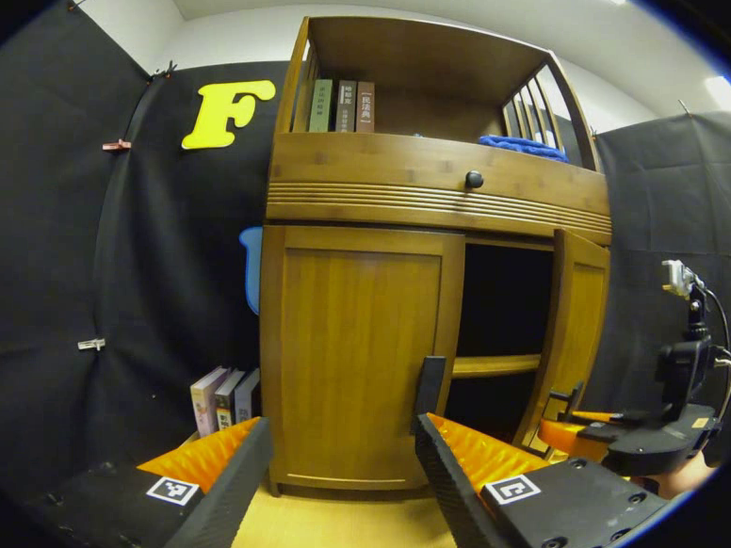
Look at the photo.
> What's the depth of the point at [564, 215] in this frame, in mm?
~395 mm.
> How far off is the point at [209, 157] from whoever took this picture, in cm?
~77.0 cm.
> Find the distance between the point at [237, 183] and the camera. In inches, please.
~31.0 in.
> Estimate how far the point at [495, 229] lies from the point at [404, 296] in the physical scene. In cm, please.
~17.1 cm.
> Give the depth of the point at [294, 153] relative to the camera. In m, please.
~0.392 m.
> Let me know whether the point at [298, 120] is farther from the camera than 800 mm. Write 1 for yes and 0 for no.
0
